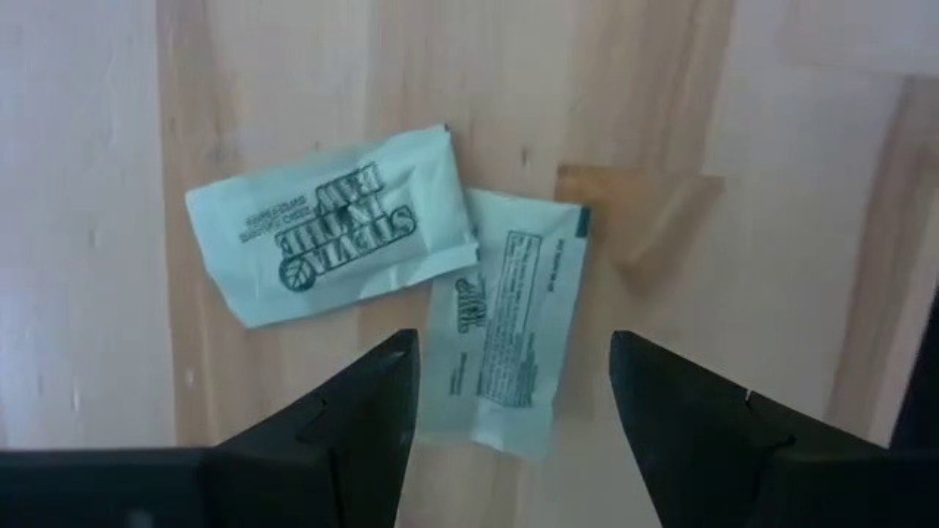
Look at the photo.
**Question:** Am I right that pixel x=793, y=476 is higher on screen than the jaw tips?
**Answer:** no

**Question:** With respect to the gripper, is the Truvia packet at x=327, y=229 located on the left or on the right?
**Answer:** left

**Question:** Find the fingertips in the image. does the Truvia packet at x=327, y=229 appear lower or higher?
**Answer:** higher

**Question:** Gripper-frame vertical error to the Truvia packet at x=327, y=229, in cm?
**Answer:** up by 2.7

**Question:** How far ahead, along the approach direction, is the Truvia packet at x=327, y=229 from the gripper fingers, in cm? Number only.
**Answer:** 0.7

